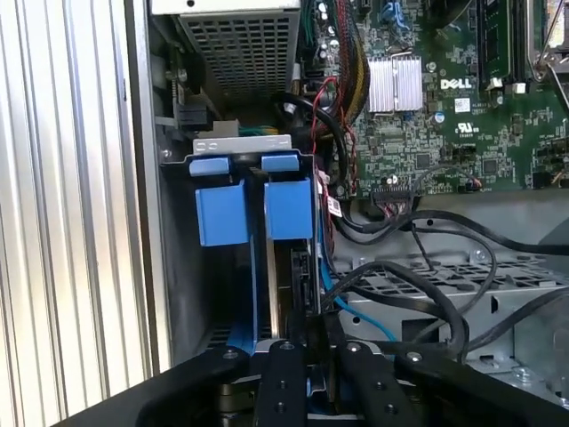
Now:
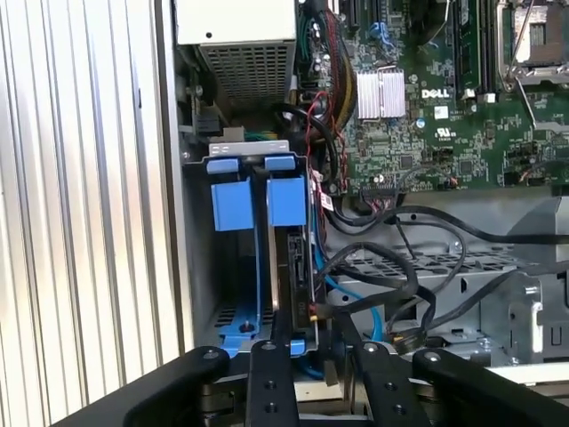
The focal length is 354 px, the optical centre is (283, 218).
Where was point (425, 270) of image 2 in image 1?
[447, 286]
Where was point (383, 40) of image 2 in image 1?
[398, 23]
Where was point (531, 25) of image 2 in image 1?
[565, 5]
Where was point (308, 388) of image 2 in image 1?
out of view
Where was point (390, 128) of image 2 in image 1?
[405, 123]
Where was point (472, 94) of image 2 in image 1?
[499, 84]
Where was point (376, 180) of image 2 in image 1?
[389, 181]
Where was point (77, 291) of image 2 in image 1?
[56, 305]
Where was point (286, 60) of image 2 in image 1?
[288, 38]
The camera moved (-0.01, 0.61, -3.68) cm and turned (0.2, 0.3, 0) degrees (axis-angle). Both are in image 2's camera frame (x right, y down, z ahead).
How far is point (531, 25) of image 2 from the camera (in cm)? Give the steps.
Match in image 1: (565, 5)
Lens distortion: small
With the camera's turn undone = (565, 5) rotated by (-0.2, -0.3, 0) degrees = (561, 8)
Shift in x = 561 - 531 = 30 px
Pixels from centre = 561 - 283 = 278 px
Depth = (focal length · move right - pixels from centre · move ahead) / shift = (354 · (-0.01) - 278 · (-3.68)) / 30 = (-3.54 - (-1023.04)) / 30 = 1019.5 / 30 = 34.0 cm
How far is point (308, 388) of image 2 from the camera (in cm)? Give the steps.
Match in image 1: out of view, so can't triangulate
Depth ≈ 18.8 cm
